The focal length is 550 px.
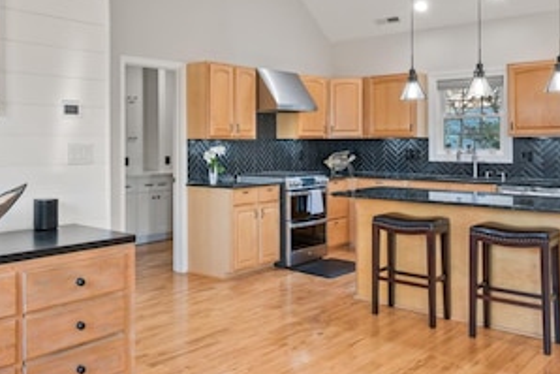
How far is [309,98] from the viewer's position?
22.3 ft

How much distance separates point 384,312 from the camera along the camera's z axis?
185 inches

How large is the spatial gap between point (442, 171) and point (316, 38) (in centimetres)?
245

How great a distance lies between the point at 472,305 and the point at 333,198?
121 inches

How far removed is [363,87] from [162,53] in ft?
10.2

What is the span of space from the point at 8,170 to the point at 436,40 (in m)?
5.87

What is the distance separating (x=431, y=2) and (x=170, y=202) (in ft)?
14.0

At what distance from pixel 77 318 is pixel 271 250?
365 centimetres

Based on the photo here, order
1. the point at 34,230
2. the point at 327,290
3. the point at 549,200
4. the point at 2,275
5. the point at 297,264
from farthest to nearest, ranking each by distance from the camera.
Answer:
1. the point at 297,264
2. the point at 327,290
3. the point at 549,200
4. the point at 34,230
5. the point at 2,275

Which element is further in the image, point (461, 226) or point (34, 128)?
point (461, 226)

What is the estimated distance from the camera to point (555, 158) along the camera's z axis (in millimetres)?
6677

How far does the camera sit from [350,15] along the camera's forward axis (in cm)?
743

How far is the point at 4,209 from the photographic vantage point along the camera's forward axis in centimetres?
234

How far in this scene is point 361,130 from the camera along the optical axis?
762 cm

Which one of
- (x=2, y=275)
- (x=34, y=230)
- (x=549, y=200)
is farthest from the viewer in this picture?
(x=549, y=200)

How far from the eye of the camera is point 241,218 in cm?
567

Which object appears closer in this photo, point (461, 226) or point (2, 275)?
point (2, 275)

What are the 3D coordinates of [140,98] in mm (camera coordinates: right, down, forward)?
(-1972, -1240, 7445)

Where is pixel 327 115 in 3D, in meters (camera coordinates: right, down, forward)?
(0.60, -0.96, 7.42)

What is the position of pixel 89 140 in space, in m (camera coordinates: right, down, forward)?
(-1.16, -0.28, 3.19)

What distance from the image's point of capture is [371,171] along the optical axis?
26.1 ft

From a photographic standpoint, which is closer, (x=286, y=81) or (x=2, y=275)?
(x=2, y=275)

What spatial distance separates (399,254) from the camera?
4.83 metres
